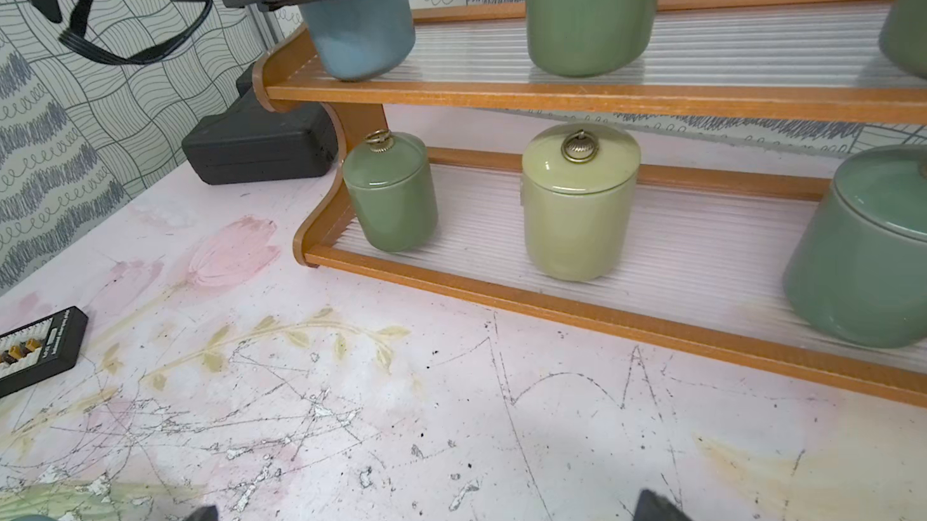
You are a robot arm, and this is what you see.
Set the gripper width for the olive canister at (582, 159): how wide is it? Round it. Use a full sentence.
Measured across, the olive canister at (582, 159) comes to 3 inches.

How far off is the blue canister at (362, 27) from the olive canister at (582, 159)? Round it. Use a full sentence.
The direct distance between the olive canister at (582, 159) and the blue canister at (362, 27) works out to 7 inches.

